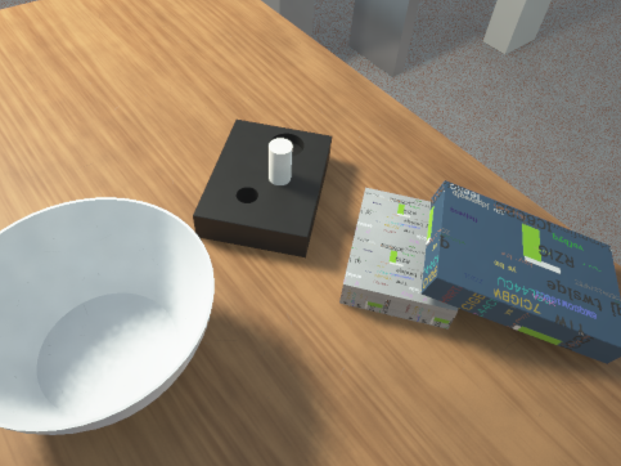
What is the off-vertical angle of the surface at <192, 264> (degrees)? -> 19 degrees
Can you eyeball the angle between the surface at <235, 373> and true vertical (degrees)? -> 90 degrees
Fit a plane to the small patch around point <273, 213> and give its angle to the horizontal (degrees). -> 0 degrees
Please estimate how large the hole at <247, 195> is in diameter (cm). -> 1.9 cm
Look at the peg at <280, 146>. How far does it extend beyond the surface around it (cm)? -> 3.8 cm
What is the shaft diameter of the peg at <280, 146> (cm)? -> 2.0 cm
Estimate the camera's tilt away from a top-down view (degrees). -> 38 degrees
